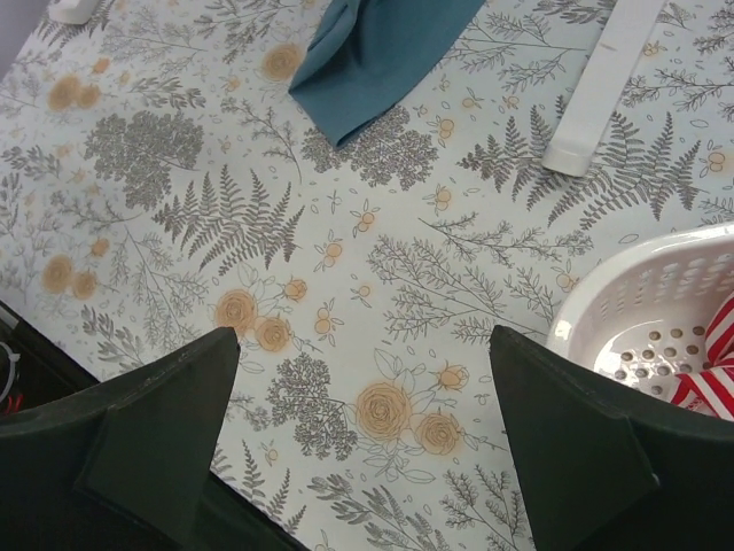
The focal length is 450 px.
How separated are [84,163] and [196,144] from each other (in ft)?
0.468

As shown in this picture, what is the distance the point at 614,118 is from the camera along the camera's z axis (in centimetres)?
31.6

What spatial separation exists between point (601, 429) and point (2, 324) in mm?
551

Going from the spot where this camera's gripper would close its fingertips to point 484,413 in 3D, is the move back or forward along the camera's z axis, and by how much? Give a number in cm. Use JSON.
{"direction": "forward", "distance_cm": 14.9}

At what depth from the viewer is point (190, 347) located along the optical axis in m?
0.120

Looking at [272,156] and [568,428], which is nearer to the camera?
[568,428]

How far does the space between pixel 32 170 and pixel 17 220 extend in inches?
2.34

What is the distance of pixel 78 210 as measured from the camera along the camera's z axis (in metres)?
0.458

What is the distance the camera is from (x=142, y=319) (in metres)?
0.401

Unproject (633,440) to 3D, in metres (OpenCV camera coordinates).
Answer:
(0.041, 0.025, 0.069)

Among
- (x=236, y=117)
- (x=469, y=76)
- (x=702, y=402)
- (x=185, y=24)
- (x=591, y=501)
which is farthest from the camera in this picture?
(x=185, y=24)

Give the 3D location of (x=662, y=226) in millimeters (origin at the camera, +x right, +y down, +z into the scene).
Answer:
(192, -35, 291)

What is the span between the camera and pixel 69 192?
46.9 cm

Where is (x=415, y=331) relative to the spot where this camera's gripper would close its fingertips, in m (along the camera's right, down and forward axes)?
(0.036, 0.017, 0.175)

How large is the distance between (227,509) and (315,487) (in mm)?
75

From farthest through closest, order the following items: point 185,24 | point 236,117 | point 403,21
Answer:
point 185,24 → point 236,117 → point 403,21

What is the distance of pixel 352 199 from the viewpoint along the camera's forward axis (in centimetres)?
36.5

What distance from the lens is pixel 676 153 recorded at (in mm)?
299

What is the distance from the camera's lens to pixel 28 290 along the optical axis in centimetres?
45.3

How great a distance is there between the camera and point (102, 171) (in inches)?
18.12

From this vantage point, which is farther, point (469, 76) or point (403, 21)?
point (403, 21)

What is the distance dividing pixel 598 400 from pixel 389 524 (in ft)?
0.845

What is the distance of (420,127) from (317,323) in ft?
0.576

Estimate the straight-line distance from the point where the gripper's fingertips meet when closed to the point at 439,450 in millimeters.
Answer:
186

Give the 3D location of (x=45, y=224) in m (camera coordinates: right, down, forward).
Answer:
(-0.339, -0.059, 0.468)

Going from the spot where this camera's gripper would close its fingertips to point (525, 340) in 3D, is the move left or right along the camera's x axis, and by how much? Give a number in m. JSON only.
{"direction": "right", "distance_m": 0.046}
